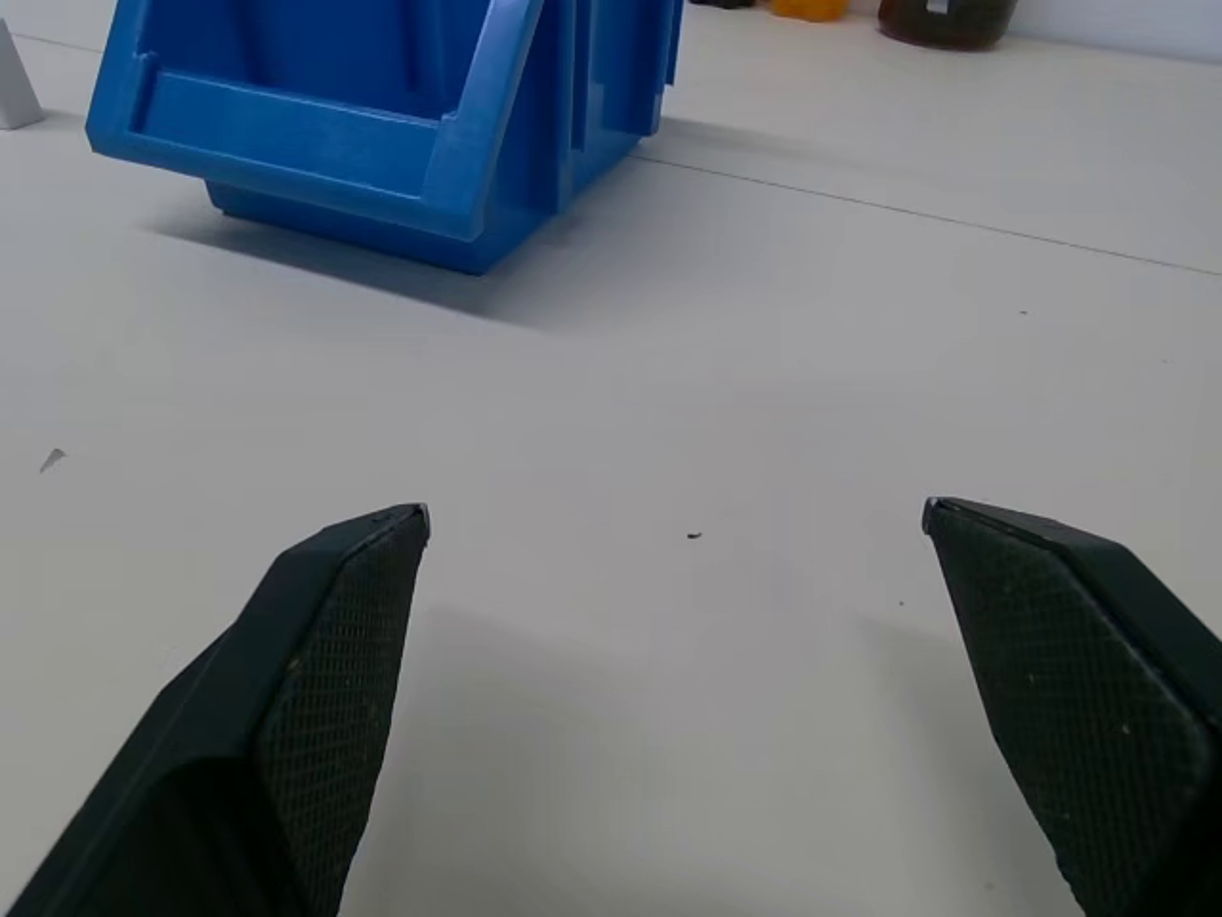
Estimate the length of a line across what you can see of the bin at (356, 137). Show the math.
Physical span ≈ 18.0 cm
Endpoints: (88, 137), (642, 137)
Span in the image = 642 − 88 = 554 px
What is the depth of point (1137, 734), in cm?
6.2
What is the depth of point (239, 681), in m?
0.061
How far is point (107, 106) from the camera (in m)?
0.198
